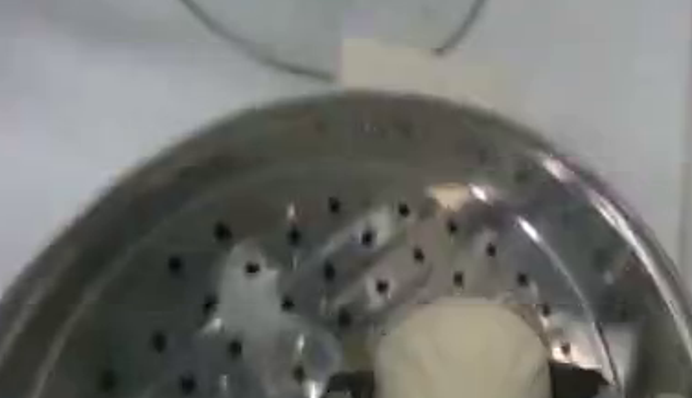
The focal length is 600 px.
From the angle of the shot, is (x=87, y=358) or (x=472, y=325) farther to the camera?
(x=87, y=358)

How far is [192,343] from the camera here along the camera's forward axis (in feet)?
0.89

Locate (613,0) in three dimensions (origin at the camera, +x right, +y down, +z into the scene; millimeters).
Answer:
(255, -189, 551)

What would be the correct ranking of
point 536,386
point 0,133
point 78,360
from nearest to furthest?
1. point 536,386
2. point 78,360
3. point 0,133

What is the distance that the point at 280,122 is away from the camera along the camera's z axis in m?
0.23

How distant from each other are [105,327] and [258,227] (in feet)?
0.25

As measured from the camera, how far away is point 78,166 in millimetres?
428

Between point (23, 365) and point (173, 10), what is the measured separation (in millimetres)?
306

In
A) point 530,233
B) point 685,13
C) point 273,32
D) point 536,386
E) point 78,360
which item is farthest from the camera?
point 685,13

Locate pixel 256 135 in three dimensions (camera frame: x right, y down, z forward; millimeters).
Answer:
(-31, -23, 227)

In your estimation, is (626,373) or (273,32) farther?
(273,32)

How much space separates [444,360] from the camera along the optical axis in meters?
0.19

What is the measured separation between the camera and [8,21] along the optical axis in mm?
444

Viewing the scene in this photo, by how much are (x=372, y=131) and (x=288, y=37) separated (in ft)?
0.78

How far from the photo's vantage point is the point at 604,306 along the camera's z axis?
0.29 m

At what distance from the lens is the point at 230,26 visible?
470mm

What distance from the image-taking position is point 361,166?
308 millimetres

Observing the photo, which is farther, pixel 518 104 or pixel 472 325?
pixel 518 104

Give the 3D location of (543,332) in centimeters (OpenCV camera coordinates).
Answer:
(10.4, 7.0, 30.2)

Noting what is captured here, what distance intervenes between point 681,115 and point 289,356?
0.46 m

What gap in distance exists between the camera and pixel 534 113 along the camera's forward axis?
0.51 m

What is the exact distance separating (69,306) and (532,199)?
8.10 inches

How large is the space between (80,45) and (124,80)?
0.121 feet
